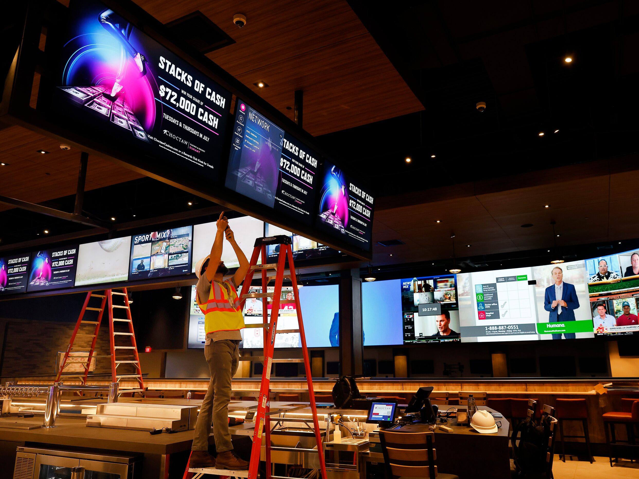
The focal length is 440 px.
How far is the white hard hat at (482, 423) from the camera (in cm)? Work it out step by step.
Opposite edges: (469, 425), (496, 425)
Actual size ≈ 23.1 cm
Size in pixels = 496 - 469 = 27 px
Depth = focal length × actual size / size in pixels = 440 × 23.1 / 27 = 376.4 cm
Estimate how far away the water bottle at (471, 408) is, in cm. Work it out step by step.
Opposite edges: (470, 393), (470, 423)
Actual size ≈ 28.8 cm
Size in pixels = 423 - 393 = 30 px
Depth = focal length × actual size / size in pixels = 440 × 28.8 / 30 = 422.4 cm
